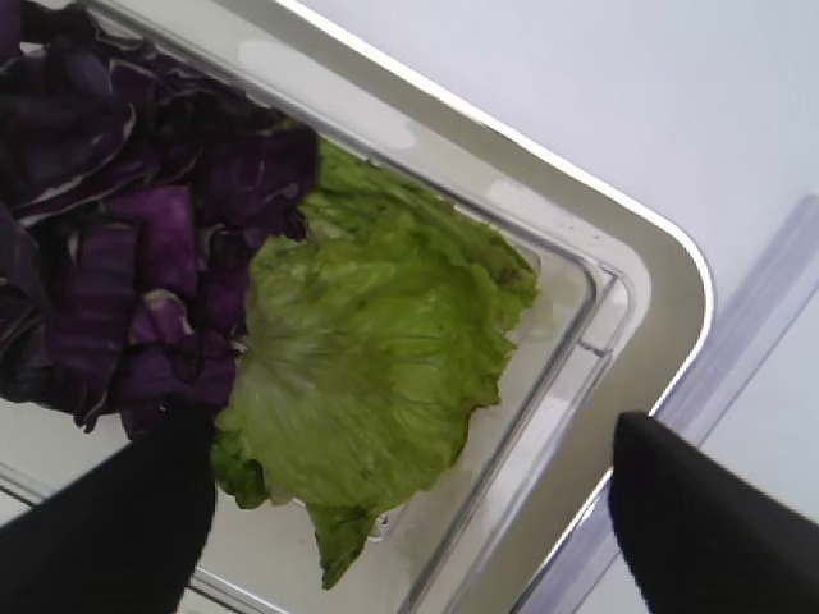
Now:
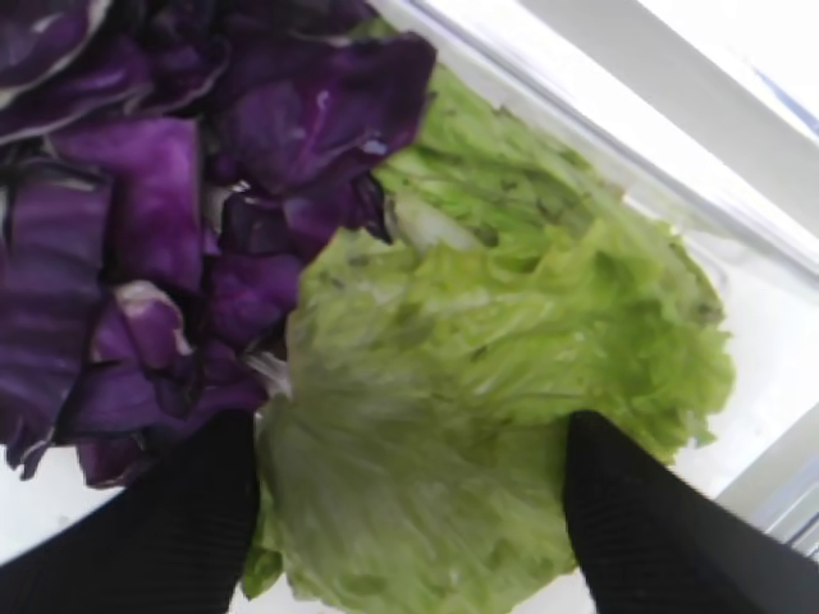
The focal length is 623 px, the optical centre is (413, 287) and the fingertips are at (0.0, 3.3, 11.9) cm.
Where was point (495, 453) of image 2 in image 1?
[389, 378]
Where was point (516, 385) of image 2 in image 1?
[391, 328]
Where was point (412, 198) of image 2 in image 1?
[319, 220]
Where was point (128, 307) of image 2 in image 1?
[151, 304]
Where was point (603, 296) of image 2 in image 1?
[430, 262]
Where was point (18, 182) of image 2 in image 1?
[85, 226]
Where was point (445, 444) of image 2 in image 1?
[349, 366]
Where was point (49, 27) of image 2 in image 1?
[100, 140]
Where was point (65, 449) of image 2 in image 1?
[113, 415]
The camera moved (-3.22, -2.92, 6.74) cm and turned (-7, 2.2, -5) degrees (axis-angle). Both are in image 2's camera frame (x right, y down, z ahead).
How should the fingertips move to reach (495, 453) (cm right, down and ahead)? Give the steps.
Match in image 1: (389, 378)
Lens distortion: small
Without the rotation = (389, 378) rotated by (7, -2.2, 5) degrees = (361, 298)
Parallax in y = 298 - 453 = -155 px
Pixels from centre = 298 - 287 = 11 px
Depth = (focal length × move down - pixels from centre × move ahead) / parallax = (623 × (-2.92) - 11 × 6.74) / (-155) = (-1819.16 - 74.14) / (-155) = -1893.3 / (-155) = 12.2 cm
Right of the camera = (x - centre x) × depth / focal length = (495 - 413) × 12.2 / 623 = 1.6 cm
Down from the camera = (y - centre y) × depth / focal length = (453 - 287) × 12.2 / 623 = 3.3 cm
Offset = (right, down, depth) - fingertips = (1.6, 3.3, 12.2) - (0.0, 3.3, 11.9) = (1.6, 0.0, 0.3) cm
Would closing now pinch that exact spot? yes
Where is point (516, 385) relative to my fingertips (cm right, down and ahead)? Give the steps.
Match in image 1: (391, 328)
Lens distortion: small
Without the rotation = (391, 328) rotated by (7, -2.2, 5) degrees = (367, 249)
Parallax in x = 367 - 516 = -149 px
Pixels from centre = 367 - 413 = -46 px
Depth = (focal length × move right - pixels from centre × move ahead) / parallax = (623 × (-3.22) - (-46) × 6.74) / (-149) = (-2006.06 - (-310.04)) / (-149) = -1696.02 / (-149) = 11.4 cm
Right of the camera = (x - centre x) × depth / focal length = (516 - 413) × 11.4 / 623 = 1.9 cm
Down from the camera = (y - centre y) × depth / focal length = (385 - 287) × 11.4 / 623 = 1.8 cm
Offset = (right, down, depth) - fingertips = (1.9, 1.8, 11.4) - (0.0, 3.3, 11.9) = (1.9, -1.5, -0.5) cm
Would closing now pinch that exact spot? maybe
